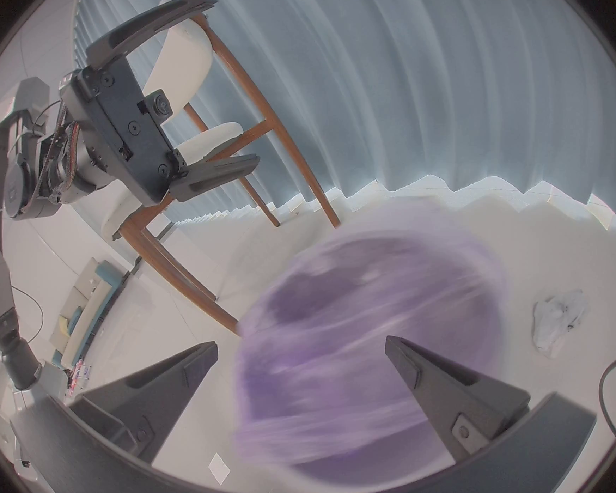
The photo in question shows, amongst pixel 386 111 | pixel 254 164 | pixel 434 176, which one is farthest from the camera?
pixel 434 176

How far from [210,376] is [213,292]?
36.7cm

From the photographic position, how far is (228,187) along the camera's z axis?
107.3 cm

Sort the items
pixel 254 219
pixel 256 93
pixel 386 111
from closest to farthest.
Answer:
pixel 256 93 < pixel 386 111 < pixel 254 219

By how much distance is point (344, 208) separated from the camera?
69.1 centimetres

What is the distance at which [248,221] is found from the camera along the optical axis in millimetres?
1064

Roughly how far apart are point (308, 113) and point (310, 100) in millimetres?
39

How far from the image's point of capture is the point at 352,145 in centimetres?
56.0

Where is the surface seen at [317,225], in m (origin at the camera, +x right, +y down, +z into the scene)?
(0.037, -0.081, 0.695)

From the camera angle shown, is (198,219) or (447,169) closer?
(447,169)

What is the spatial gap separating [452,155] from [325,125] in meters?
0.38

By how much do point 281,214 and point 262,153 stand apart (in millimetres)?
304

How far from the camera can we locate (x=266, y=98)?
527mm

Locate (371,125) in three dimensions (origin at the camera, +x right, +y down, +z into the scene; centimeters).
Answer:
(17.6, -33.7, 44.3)

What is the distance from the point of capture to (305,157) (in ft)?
2.24

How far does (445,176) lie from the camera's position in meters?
0.45

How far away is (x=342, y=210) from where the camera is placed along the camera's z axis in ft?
2.26

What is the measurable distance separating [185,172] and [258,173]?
749 millimetres

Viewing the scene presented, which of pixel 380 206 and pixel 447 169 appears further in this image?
pixel 380 206

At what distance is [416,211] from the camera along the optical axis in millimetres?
501

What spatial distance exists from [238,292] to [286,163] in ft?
1.75

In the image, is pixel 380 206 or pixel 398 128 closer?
pixel 398 128

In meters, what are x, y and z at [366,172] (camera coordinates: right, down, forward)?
(0.212, -0.269, 0.627)
